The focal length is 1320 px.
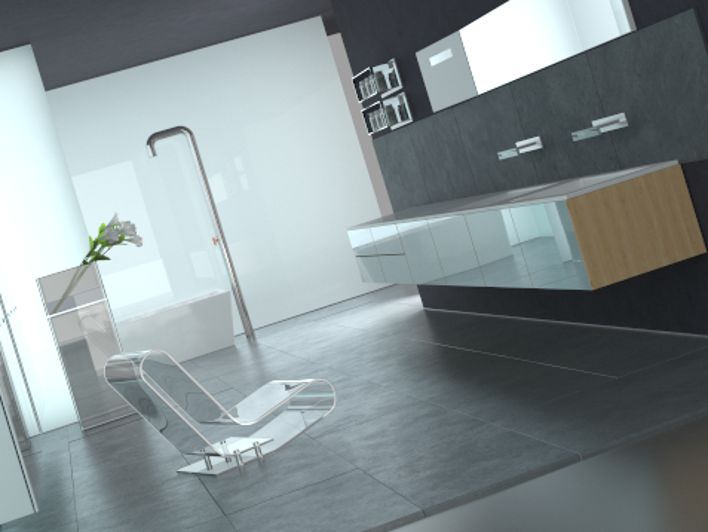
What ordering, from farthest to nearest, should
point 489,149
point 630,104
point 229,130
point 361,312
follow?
point 229,130 > point 361,312 > point 489,149 > point 630,104

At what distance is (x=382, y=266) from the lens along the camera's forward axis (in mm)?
11981

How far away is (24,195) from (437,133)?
14.1ft

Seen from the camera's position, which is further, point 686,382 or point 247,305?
point 247,305

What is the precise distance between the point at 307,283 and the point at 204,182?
210 centimetres

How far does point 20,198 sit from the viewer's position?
13.0 metres

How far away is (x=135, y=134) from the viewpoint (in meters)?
17.1

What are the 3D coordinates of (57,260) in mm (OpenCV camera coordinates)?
(-2976, -53, 13104)

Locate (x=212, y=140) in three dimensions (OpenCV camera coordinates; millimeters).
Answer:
(-1868, -1662, 17304)

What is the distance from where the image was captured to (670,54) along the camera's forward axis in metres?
7.30

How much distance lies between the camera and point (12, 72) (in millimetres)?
13003

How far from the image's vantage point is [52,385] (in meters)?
13.1

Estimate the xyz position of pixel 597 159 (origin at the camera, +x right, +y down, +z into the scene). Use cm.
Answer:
(159, -70, 864)

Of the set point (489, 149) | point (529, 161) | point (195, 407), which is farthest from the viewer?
point (489, 149)

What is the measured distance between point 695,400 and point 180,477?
3512mm

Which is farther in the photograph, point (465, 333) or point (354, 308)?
point (354, 308)

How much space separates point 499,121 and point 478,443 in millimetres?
3751

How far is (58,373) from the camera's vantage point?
13107mm

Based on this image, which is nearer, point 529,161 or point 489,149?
point 529,161

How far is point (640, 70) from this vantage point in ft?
25.2

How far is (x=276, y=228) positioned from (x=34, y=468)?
10.2 meters

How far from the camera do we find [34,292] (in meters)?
13.1

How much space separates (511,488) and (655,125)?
8.91 ft
